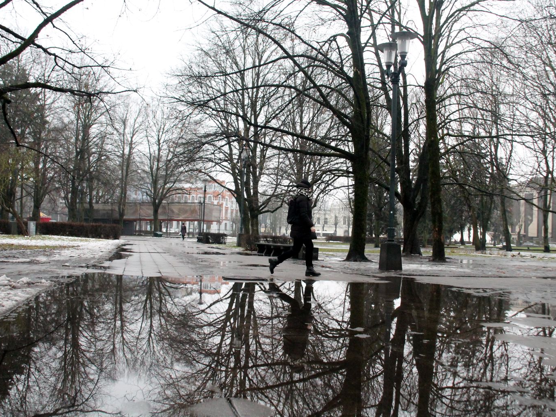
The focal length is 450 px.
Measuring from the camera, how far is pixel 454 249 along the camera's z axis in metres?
41.4

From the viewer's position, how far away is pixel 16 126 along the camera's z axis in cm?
2904

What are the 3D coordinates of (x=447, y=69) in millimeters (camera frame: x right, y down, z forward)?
(7189, -5902, 18756)

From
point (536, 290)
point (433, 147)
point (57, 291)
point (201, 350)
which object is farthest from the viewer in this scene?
point (433, 147)

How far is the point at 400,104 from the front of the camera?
80.9 ft

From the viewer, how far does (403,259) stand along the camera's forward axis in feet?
65.5

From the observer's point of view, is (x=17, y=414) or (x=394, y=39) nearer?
(x=17, y=414)

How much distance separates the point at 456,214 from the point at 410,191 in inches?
1131

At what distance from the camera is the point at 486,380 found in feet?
10.3

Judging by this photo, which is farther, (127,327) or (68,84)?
(68,84)

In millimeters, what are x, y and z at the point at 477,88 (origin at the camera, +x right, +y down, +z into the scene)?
(7908, -4745, 17564)

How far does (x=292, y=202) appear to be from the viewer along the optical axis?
9.75 metres

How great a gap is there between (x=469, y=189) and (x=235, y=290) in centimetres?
2409

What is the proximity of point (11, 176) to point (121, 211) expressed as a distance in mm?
28742

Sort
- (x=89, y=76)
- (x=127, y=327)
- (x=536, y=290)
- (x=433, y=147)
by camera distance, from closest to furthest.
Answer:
(x=127, y=327)
(x=536, y=290)
(x=89, y=76)
(x=433, y=147)

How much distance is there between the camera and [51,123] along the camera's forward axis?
36.8 meters

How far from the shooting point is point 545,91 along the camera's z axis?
16.8 m

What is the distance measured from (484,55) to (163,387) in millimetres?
18357

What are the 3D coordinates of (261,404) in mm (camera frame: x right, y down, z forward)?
(-96, 1166, 2666)

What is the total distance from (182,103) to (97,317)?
9843 mm

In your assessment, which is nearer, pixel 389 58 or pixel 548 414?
pixel 548 414

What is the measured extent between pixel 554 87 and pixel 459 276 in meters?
9.62

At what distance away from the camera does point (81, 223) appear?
1541 inches
